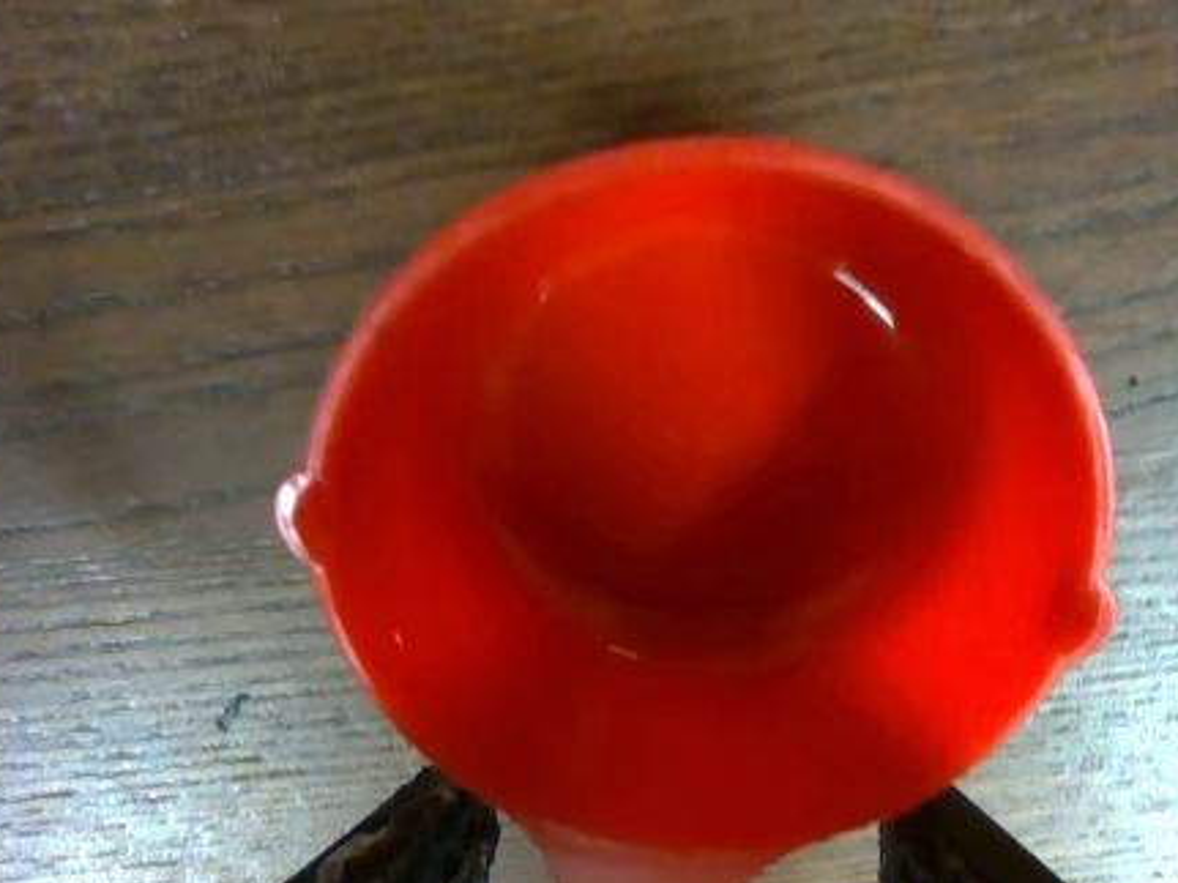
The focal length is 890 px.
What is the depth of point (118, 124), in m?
0.083
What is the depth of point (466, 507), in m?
0.086
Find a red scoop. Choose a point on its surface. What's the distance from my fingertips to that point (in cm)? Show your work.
Where the fingertips would meet: pixel (696, 808), depth ≈ 9.5 cm
Red scoop: pixel (703, 493), depth ≈ 9.1 cm
Forward = object depth − fingertip depth = 9.1 − 9.5 = -0.4 cm
Right of the fingertips ≈ 0.1 cm
Down from the fingertips ≈ -3.4 cm
Straight-line distance = √(forward² + right² + down²) = √((-0.4)² + 0.1² + (-3.4)²) = 3.4 cm
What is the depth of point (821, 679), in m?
0.088
